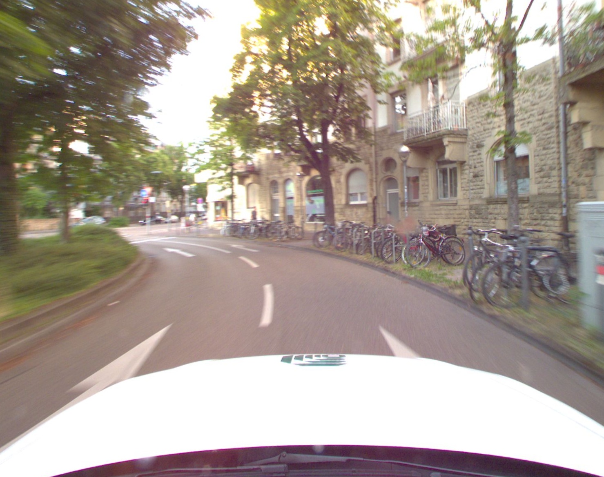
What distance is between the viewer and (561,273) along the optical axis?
594cm

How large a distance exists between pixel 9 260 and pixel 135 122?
604 centimetres

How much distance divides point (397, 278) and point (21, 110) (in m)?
9.09

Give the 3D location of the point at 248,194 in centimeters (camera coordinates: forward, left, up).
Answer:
(3169, 432, 351)

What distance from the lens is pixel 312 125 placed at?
18784mm

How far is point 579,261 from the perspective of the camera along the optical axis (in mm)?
4819

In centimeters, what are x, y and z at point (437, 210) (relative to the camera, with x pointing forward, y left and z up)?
(1702, -587, 122)

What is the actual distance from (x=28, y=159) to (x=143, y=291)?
780cm

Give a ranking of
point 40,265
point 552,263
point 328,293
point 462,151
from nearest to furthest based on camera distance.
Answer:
point 552,263 < point 328,293 < point 40,265 < point 462,151

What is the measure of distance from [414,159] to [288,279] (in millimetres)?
10679

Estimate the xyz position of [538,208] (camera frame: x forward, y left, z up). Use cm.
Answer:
(1188, -717, 91)

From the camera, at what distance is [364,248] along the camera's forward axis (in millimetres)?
13321

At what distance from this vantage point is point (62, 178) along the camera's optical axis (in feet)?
50.2

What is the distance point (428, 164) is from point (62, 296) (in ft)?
49.1

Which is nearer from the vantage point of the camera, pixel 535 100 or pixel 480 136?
pixel 535 100

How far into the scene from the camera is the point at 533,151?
11933mm

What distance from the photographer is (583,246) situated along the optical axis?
186 inches

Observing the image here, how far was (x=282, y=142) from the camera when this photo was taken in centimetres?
2076

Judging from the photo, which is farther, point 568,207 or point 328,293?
point 568,207

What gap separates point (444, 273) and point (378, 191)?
12350 mm

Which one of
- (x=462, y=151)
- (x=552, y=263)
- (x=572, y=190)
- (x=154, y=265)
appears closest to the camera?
(x=552, y=263)

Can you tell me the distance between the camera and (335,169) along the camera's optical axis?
23942 millimetres

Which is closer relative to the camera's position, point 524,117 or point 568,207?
point 568,207
